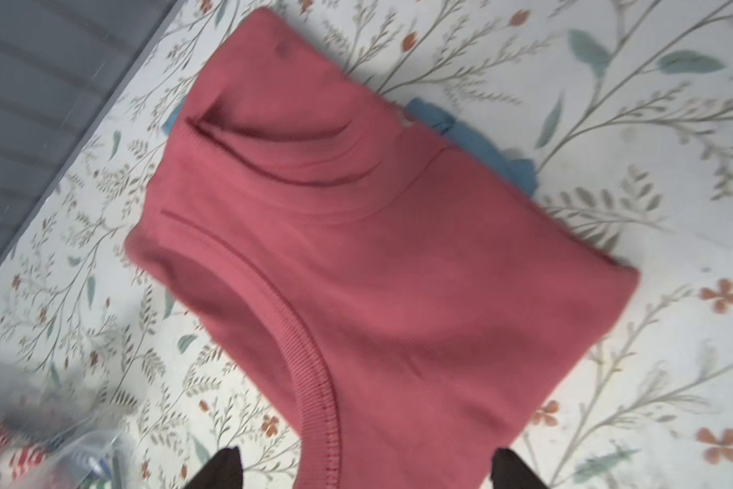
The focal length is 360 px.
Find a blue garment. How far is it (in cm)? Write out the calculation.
Location: (482, 143)
Endpoints: (414, 98), (537, 184)
Span in the image = √((537 - 414)² + (184 - 98)²) = 150 px
True span ≈ 8.5 cm
Distance from the camera = focal length · true span / span in the image = 360 · 8.5 / 150 = 20.4 cm
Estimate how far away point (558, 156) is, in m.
0.178
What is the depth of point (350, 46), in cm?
23.8
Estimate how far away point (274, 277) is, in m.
0.212
